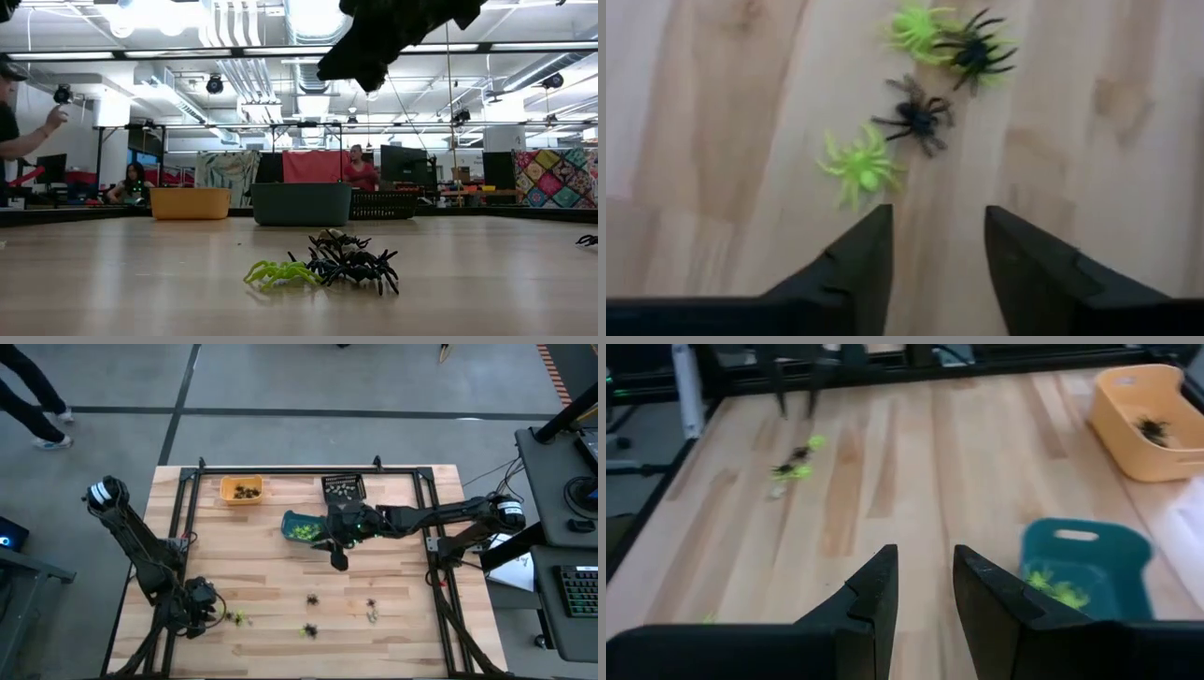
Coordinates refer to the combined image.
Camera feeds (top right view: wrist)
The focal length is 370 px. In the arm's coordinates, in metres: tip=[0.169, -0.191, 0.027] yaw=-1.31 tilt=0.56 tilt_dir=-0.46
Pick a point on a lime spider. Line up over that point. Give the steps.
Lime spider: pixel (862, 168)
Where the gripper would land: (901, 212)
Error right in the picture ≈ -0.015 m
Error up in the picture ≈ 0.016 m
Picture right, in the arm's axes = (cos(yaw), sin(yaw)) = (cos(-1.31), sin(-1.31)) = (0.258, -0.966)
Picture up, in the arm's axes = (-sin(yaw), cos(yaw)) = (0.966, 0.258)
Move = error right × picture right + error up × picture up = -0.015 × (0.258, -0.966) + 0.016 × (0.966, 0.258) = (0.012, 0.019) m
New position = tip + move = (0.169, -0.191) + (0.012, 0.019) = (0.181, -0.172) m
Length of the move = √(0.012² + 0.019²) = 0.022 m
Lined up to begin with (within 0.02 m)? 0.022 ≥ 0.02, so no
